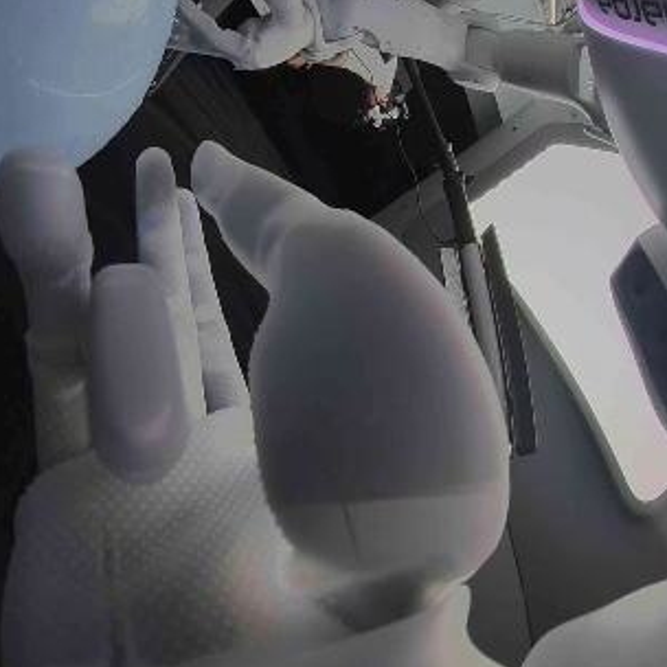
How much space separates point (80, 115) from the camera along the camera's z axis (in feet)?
0.26

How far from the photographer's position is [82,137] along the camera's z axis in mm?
90

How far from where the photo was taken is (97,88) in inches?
3.09

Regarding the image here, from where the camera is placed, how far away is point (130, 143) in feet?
2.75

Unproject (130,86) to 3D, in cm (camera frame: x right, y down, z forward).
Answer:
(-9.5, -9.5, 9.7)

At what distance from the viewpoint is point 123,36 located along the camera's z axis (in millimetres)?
73

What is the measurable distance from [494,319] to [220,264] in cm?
103.2

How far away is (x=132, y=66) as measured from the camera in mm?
89

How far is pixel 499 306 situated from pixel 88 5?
2.164 ft

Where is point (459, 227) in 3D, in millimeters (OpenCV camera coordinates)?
(298, -183, 645)

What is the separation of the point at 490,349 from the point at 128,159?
3.952 ft

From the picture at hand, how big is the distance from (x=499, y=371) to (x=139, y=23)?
622 millimetres

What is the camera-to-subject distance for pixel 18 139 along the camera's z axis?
2.35 inches

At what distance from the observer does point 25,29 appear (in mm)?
38

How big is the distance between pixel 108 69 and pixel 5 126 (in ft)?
0.16

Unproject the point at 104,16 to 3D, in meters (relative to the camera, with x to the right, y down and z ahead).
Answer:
(-0.083, -0.096, 0.060)

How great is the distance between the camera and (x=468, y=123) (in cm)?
269.2
